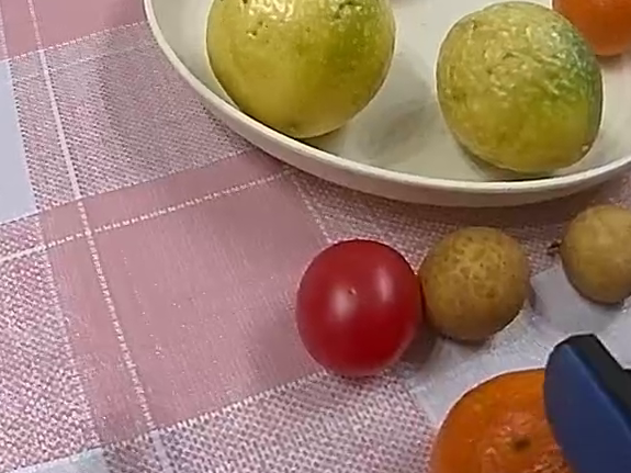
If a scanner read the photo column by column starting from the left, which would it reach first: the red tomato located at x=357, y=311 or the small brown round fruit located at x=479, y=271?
the red tomato
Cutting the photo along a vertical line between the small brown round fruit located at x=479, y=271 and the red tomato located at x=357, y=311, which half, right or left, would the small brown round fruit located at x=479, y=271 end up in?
right
